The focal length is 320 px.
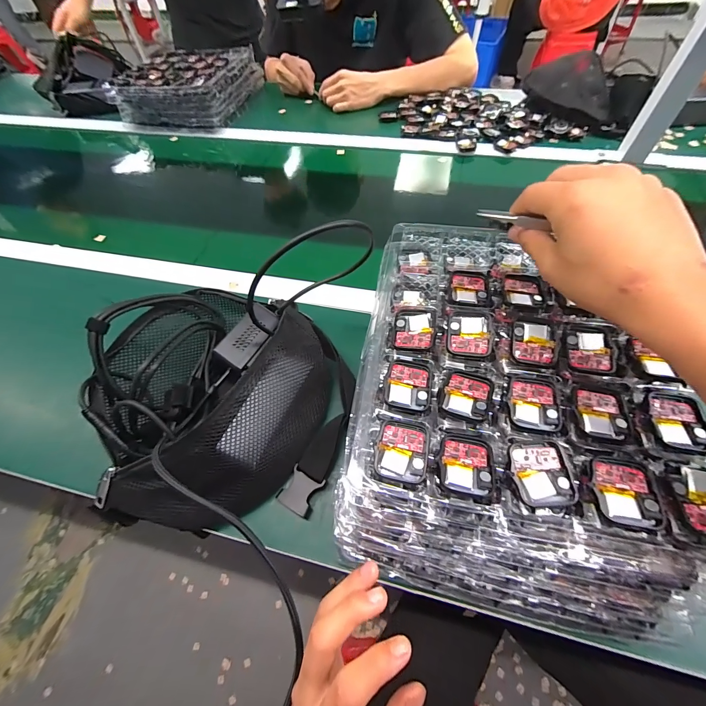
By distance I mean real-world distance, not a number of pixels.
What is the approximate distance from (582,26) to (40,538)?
11.307 ft

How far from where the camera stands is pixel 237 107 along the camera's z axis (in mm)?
798

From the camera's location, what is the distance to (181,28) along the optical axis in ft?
3.936

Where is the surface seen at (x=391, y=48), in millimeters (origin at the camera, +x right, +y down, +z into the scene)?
(108, -851, 902)

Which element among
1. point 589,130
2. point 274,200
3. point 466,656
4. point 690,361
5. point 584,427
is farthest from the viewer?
point 274,200

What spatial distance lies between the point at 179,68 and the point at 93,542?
128.4 centimetres

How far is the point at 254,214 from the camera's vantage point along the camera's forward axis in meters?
1.784

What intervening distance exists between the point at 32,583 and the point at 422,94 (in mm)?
1637

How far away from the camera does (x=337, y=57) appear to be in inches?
38.58

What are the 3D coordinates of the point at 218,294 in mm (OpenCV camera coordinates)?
(-163, -72, 393)

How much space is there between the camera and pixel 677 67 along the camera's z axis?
0.501 metres

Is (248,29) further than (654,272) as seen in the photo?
Yes

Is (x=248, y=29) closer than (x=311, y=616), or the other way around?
(x=311, y=616)

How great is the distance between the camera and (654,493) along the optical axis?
0.210m

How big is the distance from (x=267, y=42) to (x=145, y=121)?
50.0cm

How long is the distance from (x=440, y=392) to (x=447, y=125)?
27.70 inches

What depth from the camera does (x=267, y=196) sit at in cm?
174.4

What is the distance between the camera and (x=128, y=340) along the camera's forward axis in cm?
35.3

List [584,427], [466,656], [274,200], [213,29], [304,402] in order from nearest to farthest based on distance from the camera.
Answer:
[584,427], [304,402], [466,656], [213,29], [274,200]

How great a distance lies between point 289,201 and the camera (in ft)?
5.817

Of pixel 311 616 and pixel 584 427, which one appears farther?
pixel 311 616

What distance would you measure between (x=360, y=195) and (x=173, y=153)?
593mm

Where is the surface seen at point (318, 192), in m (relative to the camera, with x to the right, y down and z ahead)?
(-0.121, -0.565, 1.137)
